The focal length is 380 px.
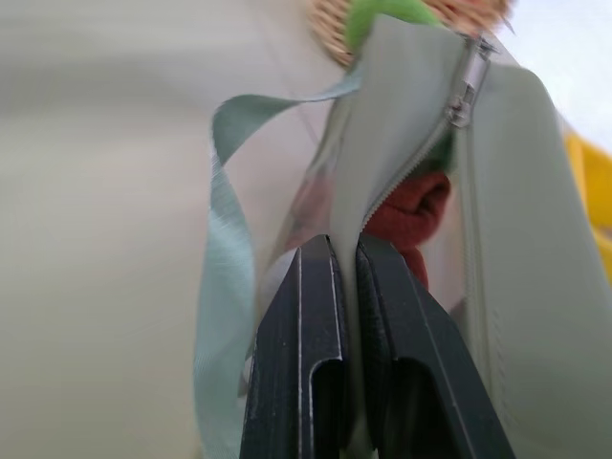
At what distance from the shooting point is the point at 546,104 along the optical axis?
10.8 centimetres

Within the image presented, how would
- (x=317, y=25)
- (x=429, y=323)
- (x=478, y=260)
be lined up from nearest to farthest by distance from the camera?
(x=429, y=323) < (x=478, y=260) < (x=317, y=25)

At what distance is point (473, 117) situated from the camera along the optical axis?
10.3 centimetres

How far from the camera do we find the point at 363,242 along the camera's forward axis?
0.254 ft

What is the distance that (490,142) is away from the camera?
0.333ft

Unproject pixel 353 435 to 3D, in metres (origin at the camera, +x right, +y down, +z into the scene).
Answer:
(0.009, 0.036, 0.065)

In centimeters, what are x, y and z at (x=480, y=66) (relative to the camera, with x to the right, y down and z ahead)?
(5.1, -4.6, 10.7)

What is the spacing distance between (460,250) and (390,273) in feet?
0.113

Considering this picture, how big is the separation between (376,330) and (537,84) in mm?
96

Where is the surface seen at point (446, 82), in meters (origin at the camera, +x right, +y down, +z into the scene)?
(0.040, -0.041, 0.104)

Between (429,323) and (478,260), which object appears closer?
(429,323)

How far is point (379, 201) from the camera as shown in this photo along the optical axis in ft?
0.287

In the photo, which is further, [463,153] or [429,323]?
[463,153]

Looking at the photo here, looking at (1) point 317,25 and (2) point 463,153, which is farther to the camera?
(1) point 317,25

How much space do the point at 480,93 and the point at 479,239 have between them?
1.74 inches

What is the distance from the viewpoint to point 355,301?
72 mm

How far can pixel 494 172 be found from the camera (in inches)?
3.88

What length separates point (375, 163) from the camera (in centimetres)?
8.9

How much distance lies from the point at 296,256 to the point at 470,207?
50mm

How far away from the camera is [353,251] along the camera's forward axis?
0.076 metres

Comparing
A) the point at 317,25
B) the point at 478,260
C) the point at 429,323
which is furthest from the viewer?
the point at 317,25
